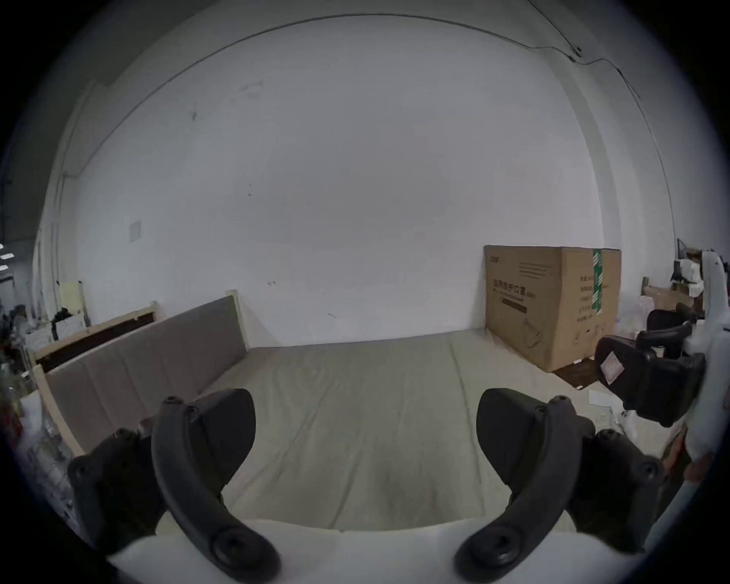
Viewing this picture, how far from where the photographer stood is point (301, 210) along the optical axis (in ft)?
3.606

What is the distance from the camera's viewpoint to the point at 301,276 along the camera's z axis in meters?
1.168

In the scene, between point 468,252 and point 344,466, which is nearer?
point 344,466

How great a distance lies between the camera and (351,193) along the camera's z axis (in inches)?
42.49

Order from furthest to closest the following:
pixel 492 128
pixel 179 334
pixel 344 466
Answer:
pixel 492 128
pixel 179 334
pixel 344 466

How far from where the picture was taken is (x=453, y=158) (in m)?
1.012

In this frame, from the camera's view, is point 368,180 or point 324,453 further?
point 368,180

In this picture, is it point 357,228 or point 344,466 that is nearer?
point 344,466

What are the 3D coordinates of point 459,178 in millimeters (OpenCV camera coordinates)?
(530, -647, 1036)

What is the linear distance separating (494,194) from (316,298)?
1.206 meters

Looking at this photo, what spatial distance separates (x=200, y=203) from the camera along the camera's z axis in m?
1.085

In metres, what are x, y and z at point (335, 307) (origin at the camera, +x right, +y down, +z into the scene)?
(-0.164, 0.079, 1.196)

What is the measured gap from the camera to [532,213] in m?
1.035

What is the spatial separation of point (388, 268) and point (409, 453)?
0.891 m

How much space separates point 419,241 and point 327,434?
38.93 inches

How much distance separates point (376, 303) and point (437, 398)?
2.116ft

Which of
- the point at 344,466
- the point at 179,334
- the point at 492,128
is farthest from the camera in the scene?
the point at 492,128

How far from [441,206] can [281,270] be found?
0.956 m

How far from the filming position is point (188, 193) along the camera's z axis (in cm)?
106.9

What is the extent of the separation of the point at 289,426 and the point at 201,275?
117.2 centimetres

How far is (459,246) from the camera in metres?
1.116

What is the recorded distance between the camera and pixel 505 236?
108.8cm

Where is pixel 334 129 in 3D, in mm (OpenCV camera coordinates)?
(-179, -937, 1003)
